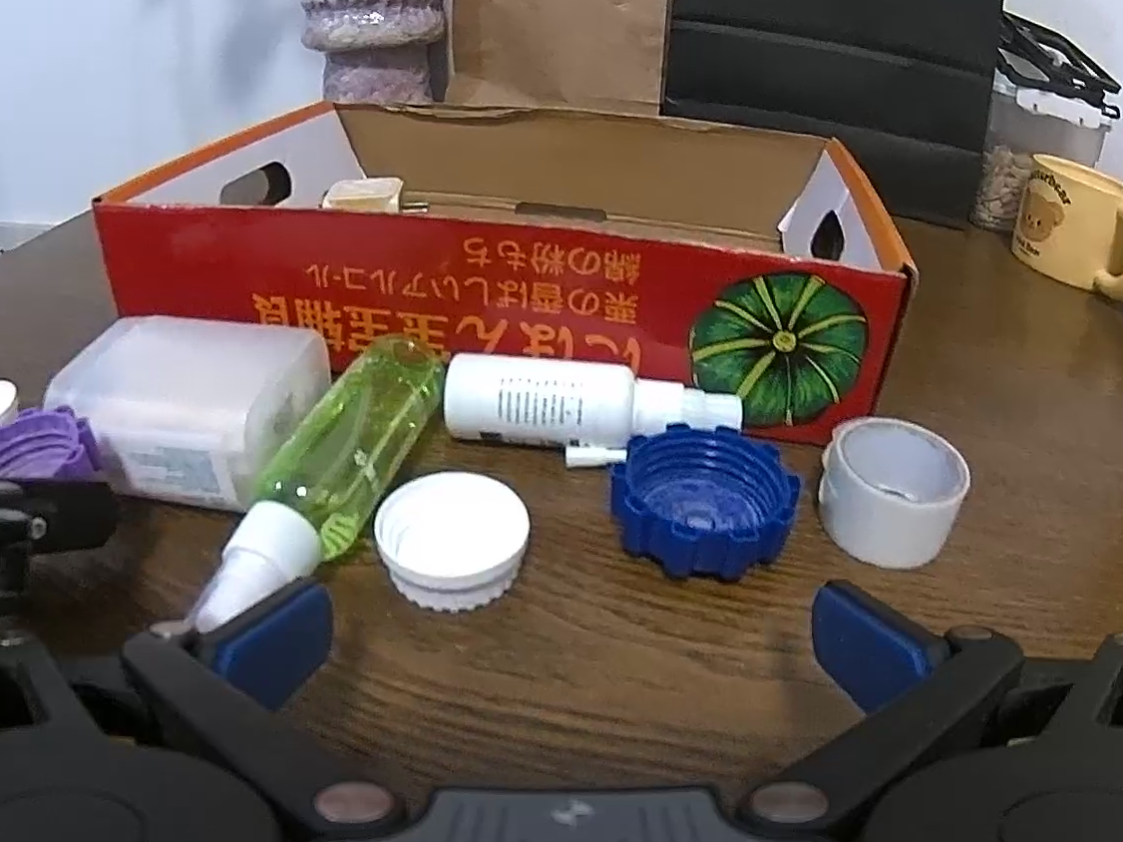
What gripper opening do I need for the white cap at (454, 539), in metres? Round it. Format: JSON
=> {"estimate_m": 0.04}
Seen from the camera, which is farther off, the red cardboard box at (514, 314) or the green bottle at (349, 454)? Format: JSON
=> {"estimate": "red cardboard box"}
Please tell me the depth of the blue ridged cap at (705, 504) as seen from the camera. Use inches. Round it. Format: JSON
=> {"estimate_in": 8}
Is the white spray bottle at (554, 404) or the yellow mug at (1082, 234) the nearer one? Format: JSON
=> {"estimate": "white spray bottle"}
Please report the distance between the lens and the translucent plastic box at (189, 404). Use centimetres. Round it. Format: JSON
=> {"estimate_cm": 20}
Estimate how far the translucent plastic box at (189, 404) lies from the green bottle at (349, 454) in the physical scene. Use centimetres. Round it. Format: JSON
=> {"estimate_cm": 5}
